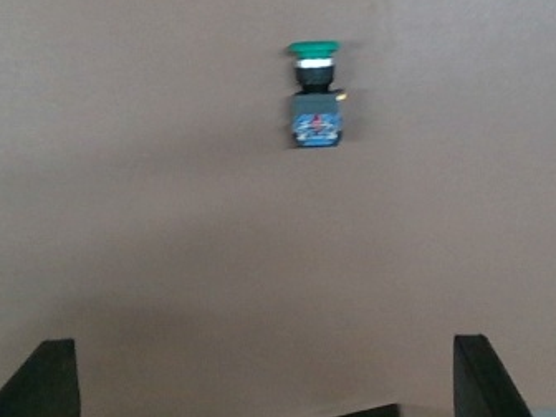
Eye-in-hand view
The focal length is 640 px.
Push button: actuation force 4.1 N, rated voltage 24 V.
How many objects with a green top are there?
One
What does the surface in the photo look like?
A plain, smooth greyish-brown surface
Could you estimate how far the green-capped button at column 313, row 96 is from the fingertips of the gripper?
~317 mm
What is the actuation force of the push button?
4.1 N
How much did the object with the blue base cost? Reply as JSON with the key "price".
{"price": "can't tell from the photo"}
